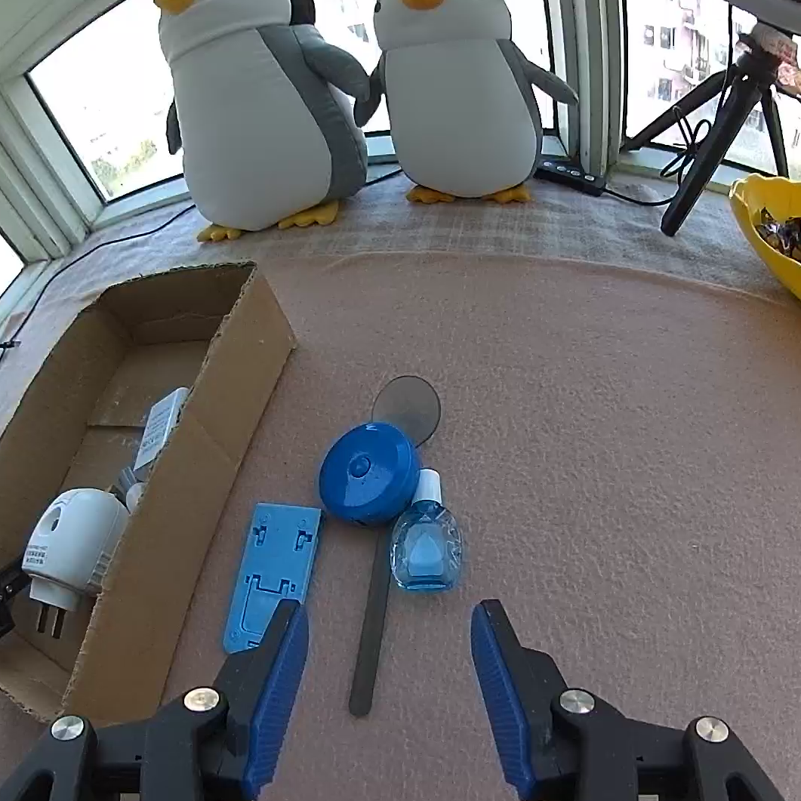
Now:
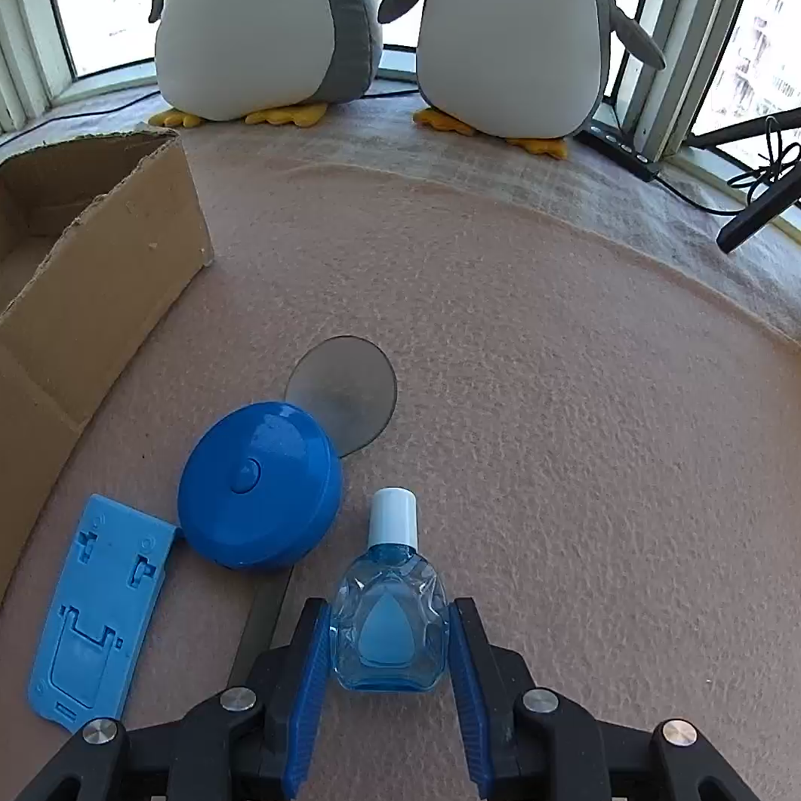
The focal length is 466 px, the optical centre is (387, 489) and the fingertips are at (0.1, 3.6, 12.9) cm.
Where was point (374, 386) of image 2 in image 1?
[425, 403]
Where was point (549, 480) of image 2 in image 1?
[548, 436]
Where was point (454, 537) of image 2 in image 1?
[493, 482]
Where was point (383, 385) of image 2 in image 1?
[431, 402]
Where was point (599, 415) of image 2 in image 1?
[577, 388]
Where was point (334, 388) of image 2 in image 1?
[401, 410]
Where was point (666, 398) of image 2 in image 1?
[625, 365]
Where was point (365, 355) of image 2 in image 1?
[416, 386]
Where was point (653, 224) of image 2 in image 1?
[605, 234]
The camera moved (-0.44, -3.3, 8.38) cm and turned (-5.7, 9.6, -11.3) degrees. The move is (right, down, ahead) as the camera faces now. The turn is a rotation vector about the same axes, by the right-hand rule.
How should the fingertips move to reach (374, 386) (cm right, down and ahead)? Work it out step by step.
Match in image 1: (425, 403)
Lens distortion: small
Corrected for the turn = (425, 403) rotated by (5.7, -9.6, 11.3) degrees = (368, 356)
Parallax in y = 356 - 386 = -30 px
Pixels from centre = 356 - 489 = -133 px
Depth = (focal length * move down - pixels from centre * move ahead) / parallax = (466 * (-3.3) - (-133) * 8.38) / (-30) = (-1537.8 - (-1114.54)) / (-30) = -423.26 / (-30) = 14.1 cm
Right of the camera = (x - centre x) * depth / focal length = (374 - 387) * 14.1 / 466 = -0.4 cm
Down from the camera = (y - centre y) * depth / focal length = (386 - 489) * 14.1 / 466 = -3.1 cm
From the fingertips = (right, down, depth) - fingertips = (-0.4, -3.1, 14.1) - (0.1, 3.6, 12.9) = (-0.5, -6.7, 1.2) cm
Between the fingers? no
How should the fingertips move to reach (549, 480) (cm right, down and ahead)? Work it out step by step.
Match in image 1: (548, 436)
Lens distortion: small
Corrected for the turn = (548, 436) rotated by (5.7, -9.6, 11.3) degrees = (478, 416)
Parallax in x = 478 - 549 = -71 px
Pixels from centre = 478 - 387 = 91 px
Depth = (focal length * move right - pixels from centre * move ahead) / parallax = (466 * (-0.44) - 91 * 8.38) / (-71) = (-205.04 - 762.58) / (-71) = -967.62 / (-71) = 13.6 cm
Right of the camera: about 5.0 cm
Down from the camera: about -0.3 cm
From the fingertips = (right, down, depth) - fingertips = (5.0, -0.3, 13.6) - (0.1, 3.6, 12.9) = (4.9, -3.9, 0.7) cm
Between the fingers? no
